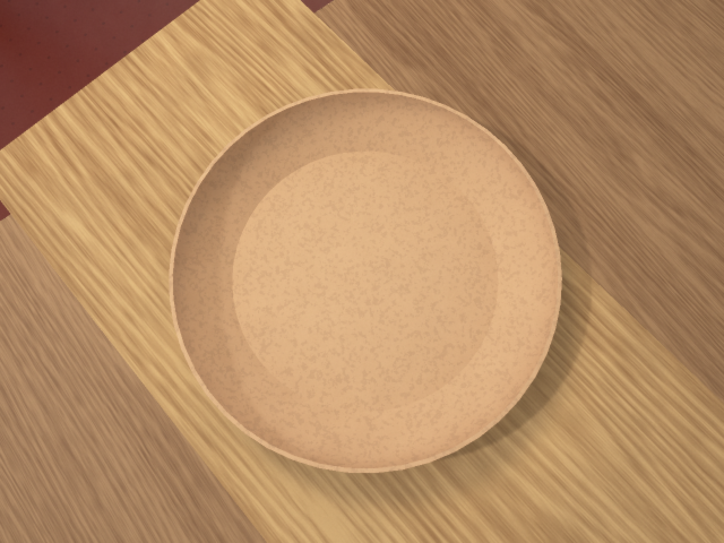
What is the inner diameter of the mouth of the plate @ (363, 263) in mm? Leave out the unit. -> 237
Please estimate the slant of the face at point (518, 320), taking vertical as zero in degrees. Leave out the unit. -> 52
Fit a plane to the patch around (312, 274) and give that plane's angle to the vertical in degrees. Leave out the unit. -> 90
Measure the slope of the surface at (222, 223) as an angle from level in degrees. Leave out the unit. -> 37
